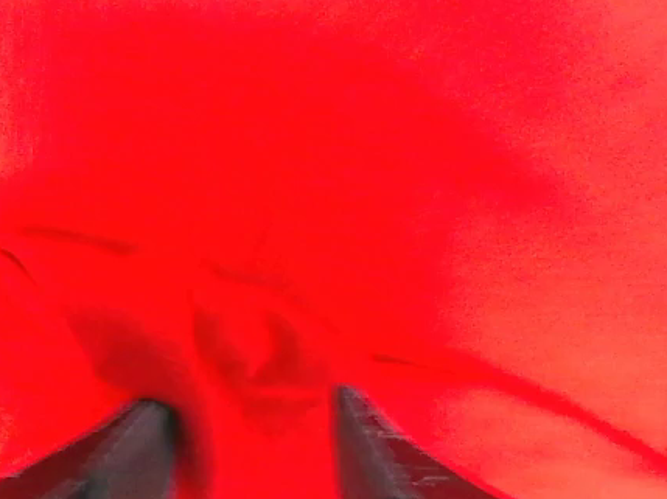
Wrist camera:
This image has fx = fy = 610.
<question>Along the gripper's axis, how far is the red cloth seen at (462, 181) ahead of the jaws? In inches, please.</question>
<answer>2.6 in.</answer>
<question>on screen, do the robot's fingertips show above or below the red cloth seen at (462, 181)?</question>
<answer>Below.</answer>
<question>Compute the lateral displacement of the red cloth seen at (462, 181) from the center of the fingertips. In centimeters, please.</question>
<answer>5.9 cm right.</answer>
